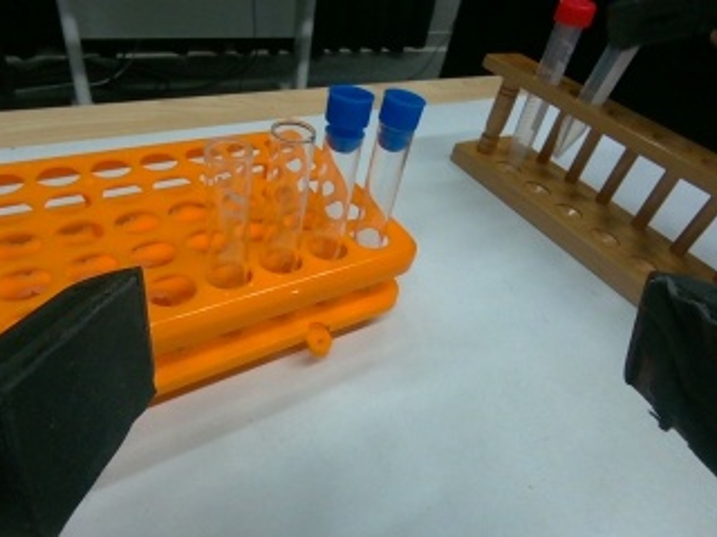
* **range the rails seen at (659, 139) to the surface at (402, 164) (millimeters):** 178
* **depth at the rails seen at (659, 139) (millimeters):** 281
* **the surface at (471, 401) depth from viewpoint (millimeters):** 224
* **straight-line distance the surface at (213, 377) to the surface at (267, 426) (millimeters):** 33
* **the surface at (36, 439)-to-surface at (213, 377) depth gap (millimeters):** 150
